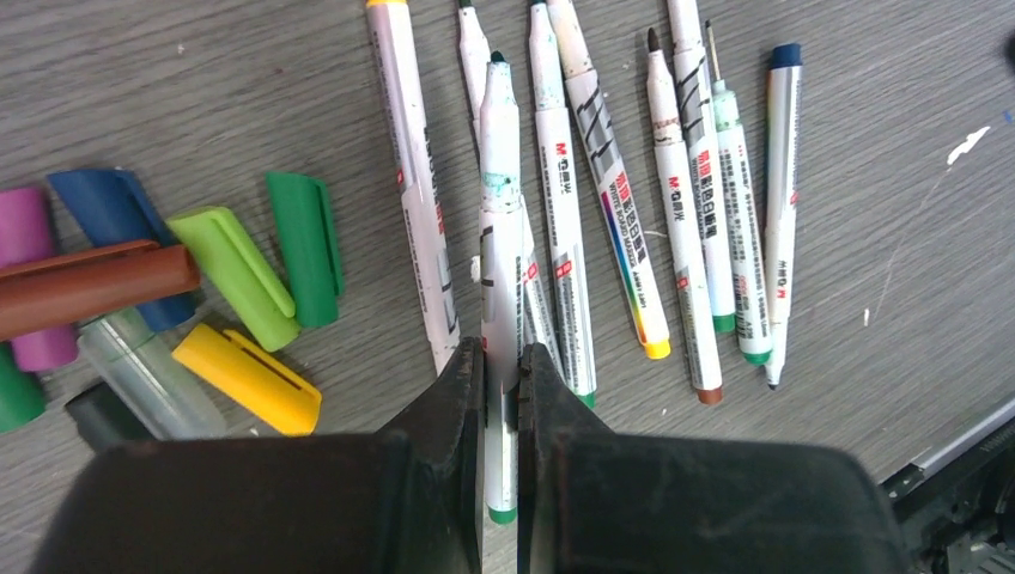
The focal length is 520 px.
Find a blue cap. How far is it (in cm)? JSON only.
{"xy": [103, 197], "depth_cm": 11.7}
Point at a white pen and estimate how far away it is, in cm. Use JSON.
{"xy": [547, 83], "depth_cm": 15.0}
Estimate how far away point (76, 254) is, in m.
0.113
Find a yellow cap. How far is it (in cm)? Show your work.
Location: (223, 359)
Endpoints: (189, 334), (316, 422)
Span in pixels = √((316 - 189)² + (422 - 334)²) = 155 px
Physical span ≈ 4.0 cm
Depth = focal length · physical span / span in pixels = 520 · 4.0 / 155 = 13.4 cm
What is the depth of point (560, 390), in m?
0.102
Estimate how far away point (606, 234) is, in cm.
17.6
